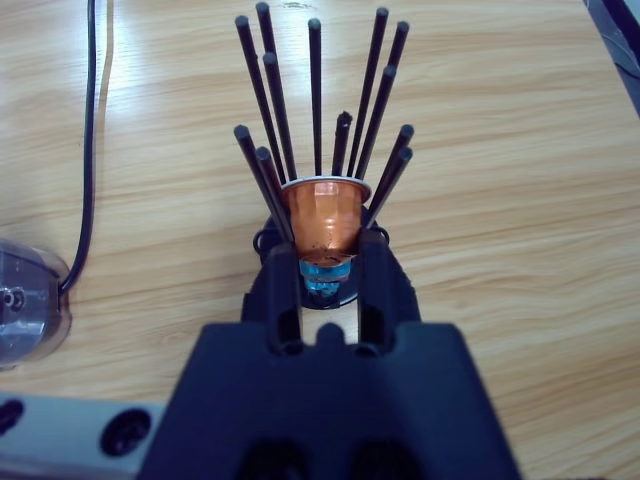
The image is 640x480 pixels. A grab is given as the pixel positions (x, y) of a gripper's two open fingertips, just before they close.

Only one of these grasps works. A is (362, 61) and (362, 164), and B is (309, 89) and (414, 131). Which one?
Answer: A

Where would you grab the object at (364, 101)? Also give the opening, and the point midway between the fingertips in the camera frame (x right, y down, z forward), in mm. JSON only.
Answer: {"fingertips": [[335, 110], [387, 118]], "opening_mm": 26, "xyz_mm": [17, -70, 150]}

